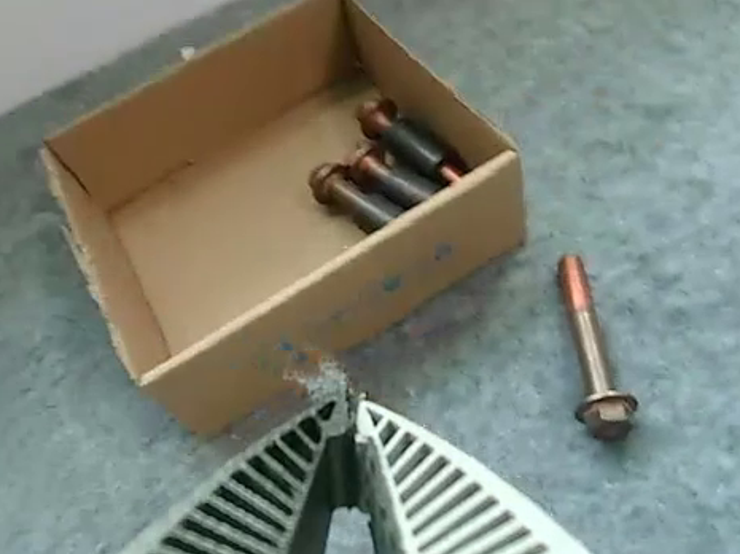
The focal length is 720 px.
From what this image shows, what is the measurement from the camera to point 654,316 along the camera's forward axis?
259mm

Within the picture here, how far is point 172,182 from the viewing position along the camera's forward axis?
0.368 metres

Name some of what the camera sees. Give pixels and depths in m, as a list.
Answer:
- loose copper bolt (589, 338): 0.252 m
- cardboard box (336, 308): 0.261 m

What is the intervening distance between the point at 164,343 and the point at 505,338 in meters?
0.142

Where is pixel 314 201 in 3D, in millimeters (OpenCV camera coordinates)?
(-26, -35, 333)

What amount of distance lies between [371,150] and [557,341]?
121 millimetres

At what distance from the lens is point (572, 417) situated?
24.7 cm

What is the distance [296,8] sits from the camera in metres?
0.341

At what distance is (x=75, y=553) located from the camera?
0.270 meters

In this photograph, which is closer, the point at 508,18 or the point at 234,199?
the point at 234,199

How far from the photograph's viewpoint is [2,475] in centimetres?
29.9

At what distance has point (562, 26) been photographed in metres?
0.361

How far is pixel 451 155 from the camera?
31.1cm

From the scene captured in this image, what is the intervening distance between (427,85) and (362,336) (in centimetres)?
10.8

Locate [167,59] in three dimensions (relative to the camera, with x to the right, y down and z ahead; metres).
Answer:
(-0.118, -0.127, 0.431)

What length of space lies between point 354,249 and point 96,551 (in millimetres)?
148

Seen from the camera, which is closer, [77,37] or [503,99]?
[503,99]

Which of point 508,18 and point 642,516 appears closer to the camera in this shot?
point 642,516
